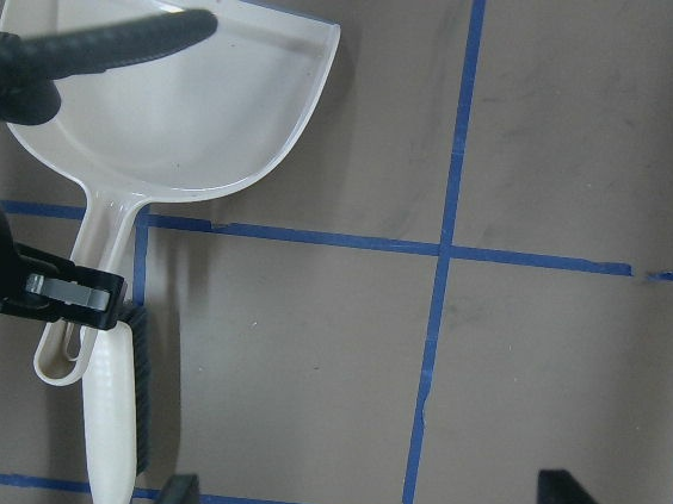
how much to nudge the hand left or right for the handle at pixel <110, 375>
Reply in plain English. The lateral shift required before the jaws line up with the handle at pixel <110, 375> is 172 mm to the left.
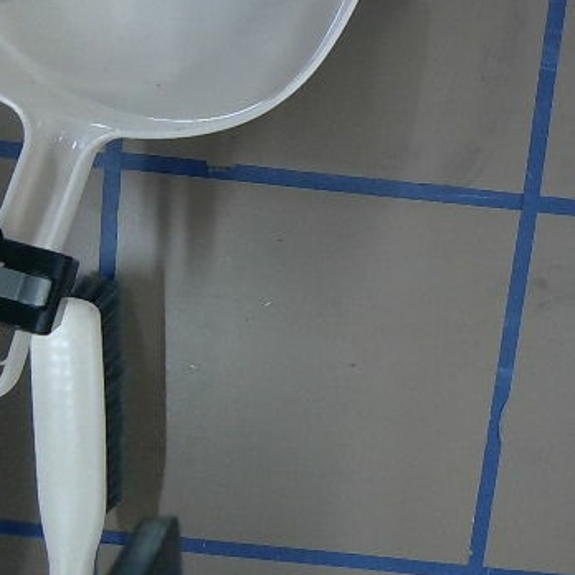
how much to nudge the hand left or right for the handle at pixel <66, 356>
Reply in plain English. The lateral shift required before the jaws line up with the handle at pixel <66, 356> is 167 mm to the left.
